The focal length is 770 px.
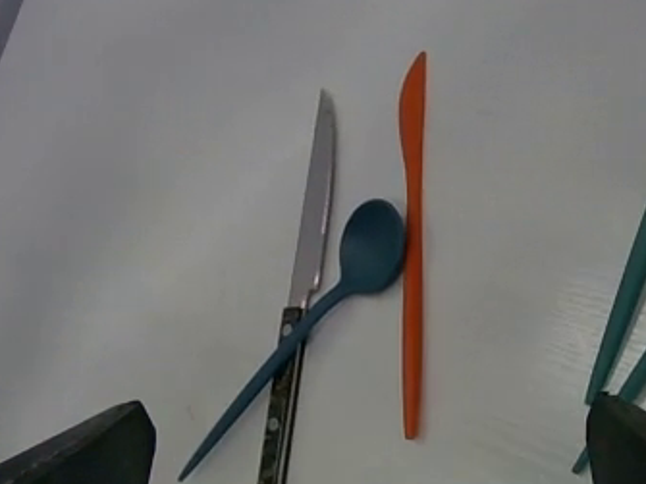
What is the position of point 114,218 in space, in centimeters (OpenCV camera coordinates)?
(-13.7, -1.4, 52.5)

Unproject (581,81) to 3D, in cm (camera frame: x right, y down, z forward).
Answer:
(10.7, -6.6, 31.2)

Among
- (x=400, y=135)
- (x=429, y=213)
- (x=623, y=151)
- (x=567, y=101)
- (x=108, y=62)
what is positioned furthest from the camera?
(x=108, y=62)

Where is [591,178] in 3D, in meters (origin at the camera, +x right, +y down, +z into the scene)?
(0.106, -0.025, 0.295)

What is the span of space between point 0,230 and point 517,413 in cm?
49.1

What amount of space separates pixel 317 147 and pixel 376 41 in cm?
6.2

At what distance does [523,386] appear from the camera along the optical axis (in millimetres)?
286

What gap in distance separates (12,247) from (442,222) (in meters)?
0.40

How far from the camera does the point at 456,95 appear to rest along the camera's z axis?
1.167ft

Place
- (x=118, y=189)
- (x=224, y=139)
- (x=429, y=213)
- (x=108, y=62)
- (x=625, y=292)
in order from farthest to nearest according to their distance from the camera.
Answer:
(x=108, y=62) > (x=118, y=189) > (x=224, y=139) > (x=429, y=213) > (x=625, y=292)

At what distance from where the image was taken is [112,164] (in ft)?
1.80

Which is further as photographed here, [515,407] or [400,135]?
[400,135]

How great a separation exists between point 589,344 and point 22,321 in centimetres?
43.5

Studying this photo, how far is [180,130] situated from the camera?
1.654 feet

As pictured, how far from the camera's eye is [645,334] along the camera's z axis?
260 millimetres

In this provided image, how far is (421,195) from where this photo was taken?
1.152ft

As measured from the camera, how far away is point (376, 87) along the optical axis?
393 millimetres

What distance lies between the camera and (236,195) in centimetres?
44.3

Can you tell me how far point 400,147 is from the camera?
369mm

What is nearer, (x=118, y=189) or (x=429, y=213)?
(x=429, y=213)

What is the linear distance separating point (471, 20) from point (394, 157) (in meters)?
0.07

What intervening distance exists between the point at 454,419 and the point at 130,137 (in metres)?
0.33

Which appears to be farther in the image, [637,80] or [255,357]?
[255,357]
